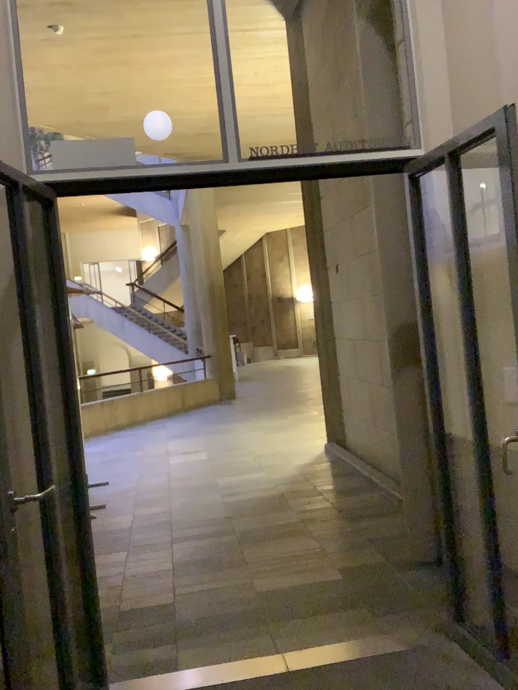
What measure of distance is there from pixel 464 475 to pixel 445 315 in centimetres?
76

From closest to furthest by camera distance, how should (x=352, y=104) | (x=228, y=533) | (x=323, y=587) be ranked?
(x=323, y=587) < (x=352, y=104) < (x=228, y=533)

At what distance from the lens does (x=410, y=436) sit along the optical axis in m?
4.08

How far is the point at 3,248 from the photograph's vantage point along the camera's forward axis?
2.17m

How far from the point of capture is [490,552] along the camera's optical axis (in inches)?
119

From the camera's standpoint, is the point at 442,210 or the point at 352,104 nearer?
the point at 442,210

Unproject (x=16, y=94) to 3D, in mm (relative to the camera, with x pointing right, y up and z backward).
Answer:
(-1003, 1036, -2786)

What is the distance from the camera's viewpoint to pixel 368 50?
4.08 m

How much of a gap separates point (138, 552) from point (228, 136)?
2.86m

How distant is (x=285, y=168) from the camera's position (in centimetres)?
304

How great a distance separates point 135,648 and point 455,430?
181 cm

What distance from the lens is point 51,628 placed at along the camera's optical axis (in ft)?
8.05

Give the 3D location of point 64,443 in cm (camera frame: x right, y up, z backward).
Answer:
(-78, -40, -278)

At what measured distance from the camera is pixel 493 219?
2.85 m

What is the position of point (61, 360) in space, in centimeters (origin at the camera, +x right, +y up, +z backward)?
(-75, -6, -261)

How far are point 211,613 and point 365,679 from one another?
1.01 m

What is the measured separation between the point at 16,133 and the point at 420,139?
1.77 meters

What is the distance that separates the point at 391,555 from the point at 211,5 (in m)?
3.18

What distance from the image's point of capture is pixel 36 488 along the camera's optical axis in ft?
8.50

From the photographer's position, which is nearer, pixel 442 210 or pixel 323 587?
pixel 442 210

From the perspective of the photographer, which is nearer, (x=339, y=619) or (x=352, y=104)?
(x=339, y=619)

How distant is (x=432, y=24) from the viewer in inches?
119

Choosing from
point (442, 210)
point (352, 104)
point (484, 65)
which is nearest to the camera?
point (484, 65)
